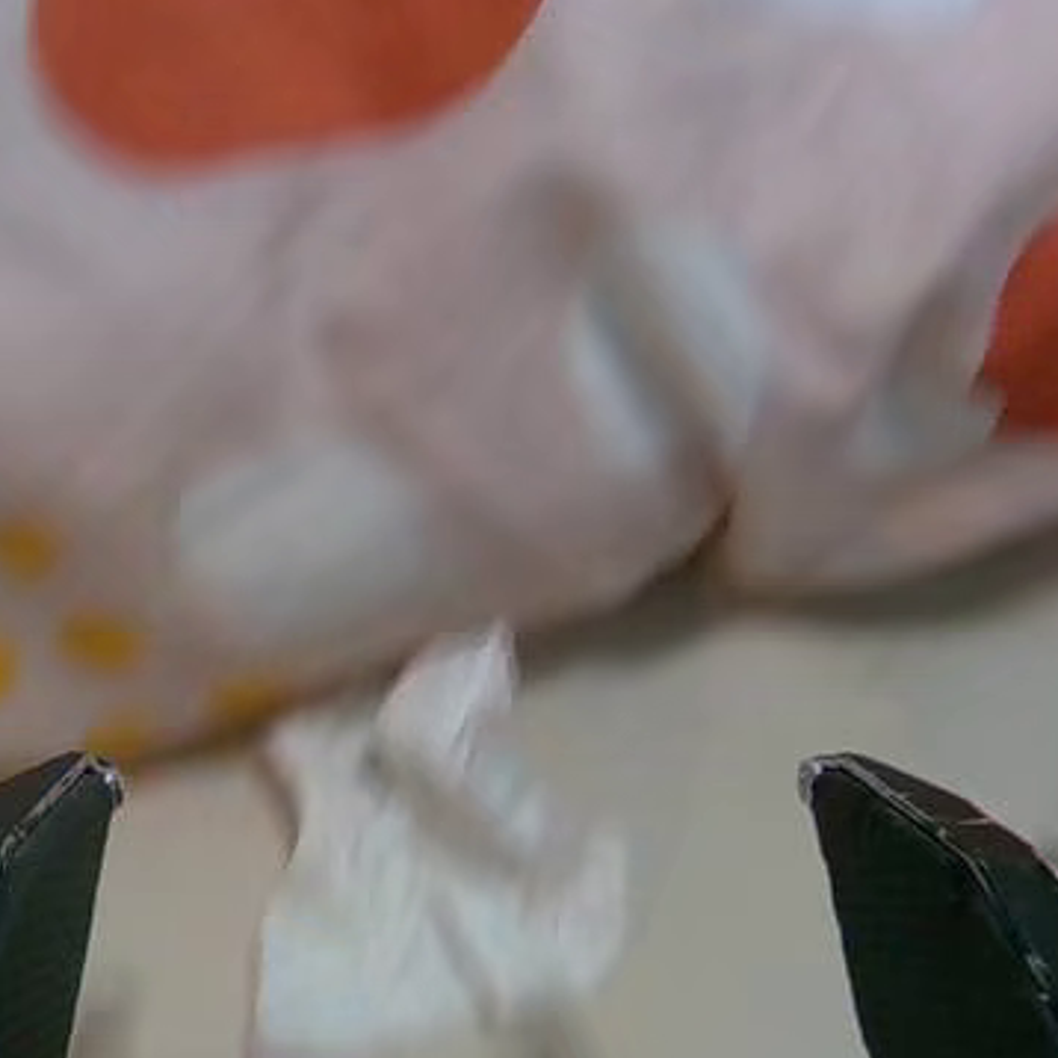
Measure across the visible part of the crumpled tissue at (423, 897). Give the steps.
True size ≈ 6.0 cm
Opposite edges: (368, 708), (462, 1028)
Size in the image = √((462 - 368)² + (1028 - 708)²) = 334 px
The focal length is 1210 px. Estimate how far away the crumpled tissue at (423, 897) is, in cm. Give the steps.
Depth = focal length · true size / size in the image = 1210 · 6.0 / 334 = 21.7 cm
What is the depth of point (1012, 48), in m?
0.19
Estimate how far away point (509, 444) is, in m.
0.19
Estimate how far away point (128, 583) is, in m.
0.20
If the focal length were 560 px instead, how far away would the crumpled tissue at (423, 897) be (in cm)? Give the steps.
Depth = focal length · true size / size in the image = 560 · 6.0 / 334 = 10.1 cm
